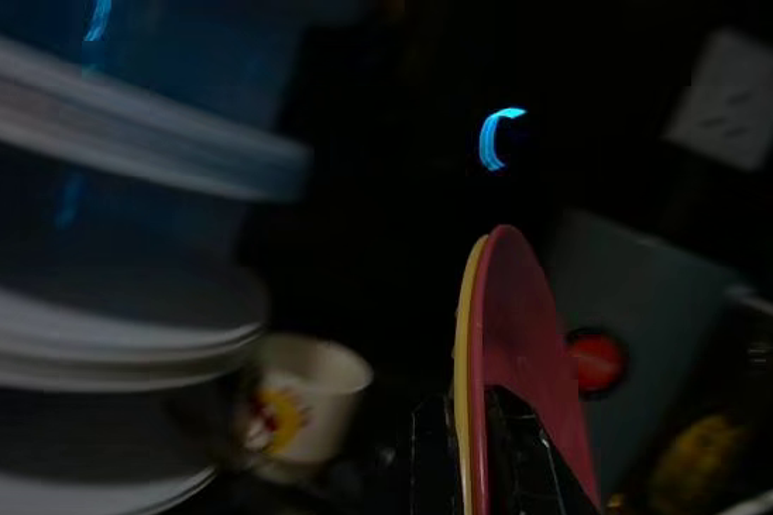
I'd like the distance from the camera to the cup at (305, 387).
A. 62 cm
B. 108 cm
C. 36 cm
D. 187 cm
C.
What's the cup at (305, 387)'s width?
A. 10 cm
B. 7 cm
C. 15 cm
B.
how long the cup at (305, 387) in real life
A. 11 cm
B. 5 cm
A.
